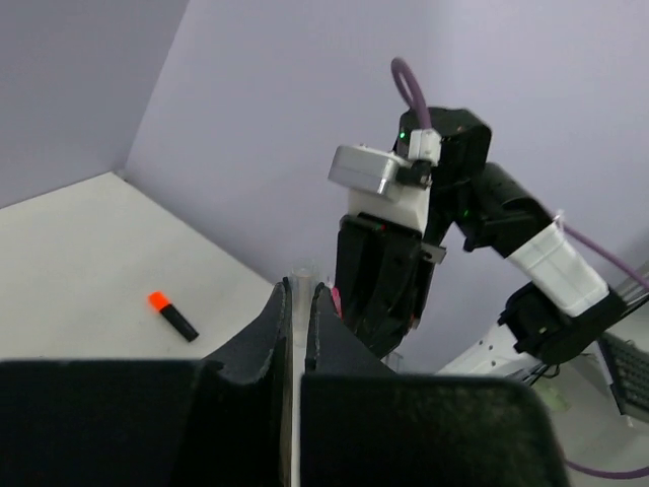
Depth check: is the spot at pixel x=572, y=318 in front of the spot at pixel x=168, y=177 from the camera's point of view? (Y/N)
=> Y
Length of the straight line joining the spot at pixel x=614, y=72 and the spot at pixel x=204, y=241? Reply in plain English.
=> ~32.9 inches
Is the distance from the camera to the spot at pixel x=614, y=72 smaller than the distance from the camera to the spot at pixel x=524, y=281? (Y/N)
=> Y
